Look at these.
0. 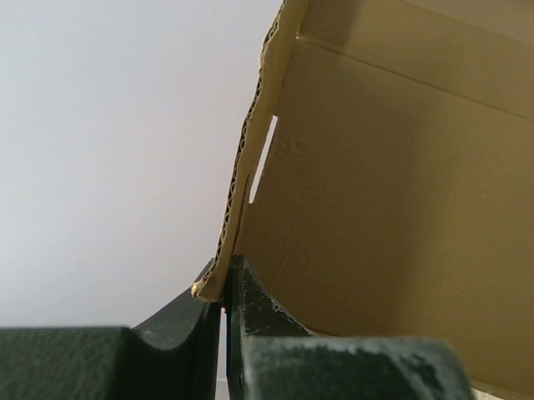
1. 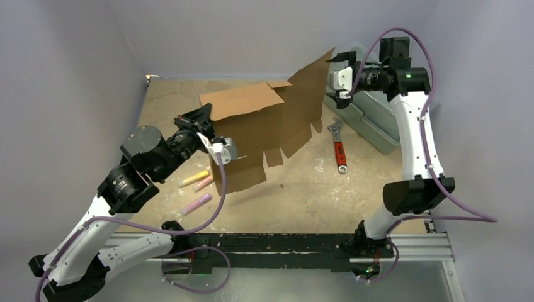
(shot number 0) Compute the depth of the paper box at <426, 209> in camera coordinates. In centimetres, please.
25 cm
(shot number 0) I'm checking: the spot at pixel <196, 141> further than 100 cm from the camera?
no
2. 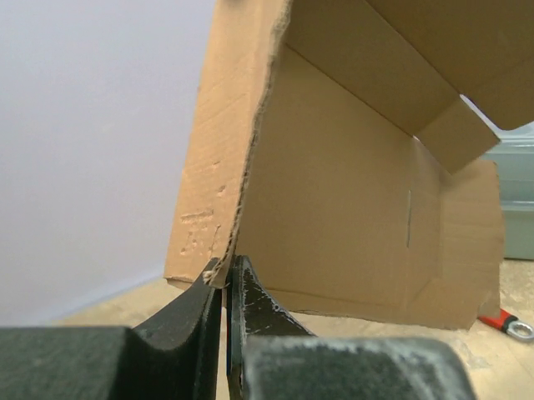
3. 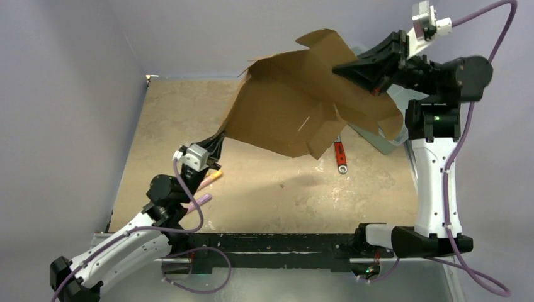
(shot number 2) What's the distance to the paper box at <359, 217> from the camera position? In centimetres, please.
29 cm
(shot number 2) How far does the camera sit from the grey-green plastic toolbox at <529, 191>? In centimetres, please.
58 cm
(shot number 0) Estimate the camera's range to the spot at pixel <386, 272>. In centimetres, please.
24 cm
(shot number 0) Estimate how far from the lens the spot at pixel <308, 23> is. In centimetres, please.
24 cm
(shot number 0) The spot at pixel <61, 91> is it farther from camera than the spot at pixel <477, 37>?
yes
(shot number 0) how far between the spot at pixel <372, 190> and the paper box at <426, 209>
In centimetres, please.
4 cm
